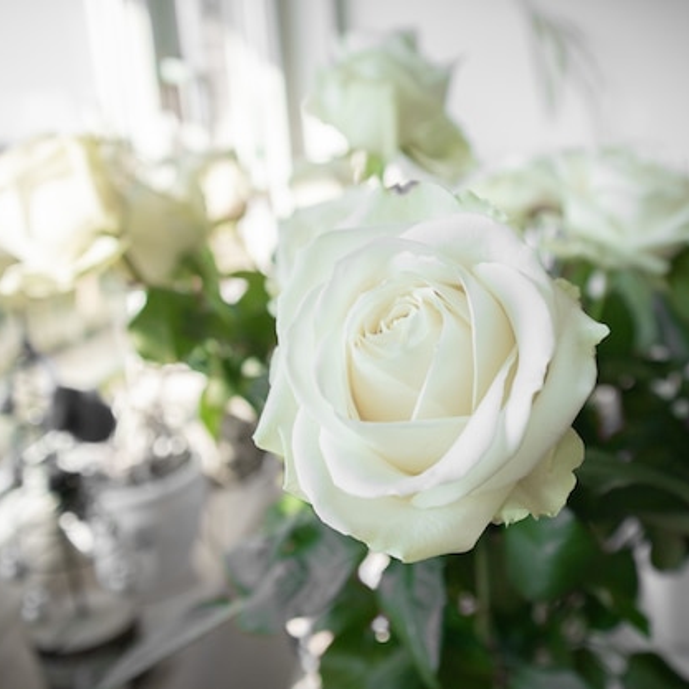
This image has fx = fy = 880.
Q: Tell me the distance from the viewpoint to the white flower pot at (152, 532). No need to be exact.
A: Maybe 60 centimetres.
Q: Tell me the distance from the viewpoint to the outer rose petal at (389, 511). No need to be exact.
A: Maybe 24 centimetres.
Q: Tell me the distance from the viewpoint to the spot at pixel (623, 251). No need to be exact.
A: Maybe 39 centimetres.
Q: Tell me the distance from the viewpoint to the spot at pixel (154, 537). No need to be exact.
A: Maybe 61 centimetres.
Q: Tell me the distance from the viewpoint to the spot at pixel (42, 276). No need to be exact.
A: Maybe 38 centimetres.
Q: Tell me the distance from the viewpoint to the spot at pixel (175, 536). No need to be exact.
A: Maybe 62 centimetres.
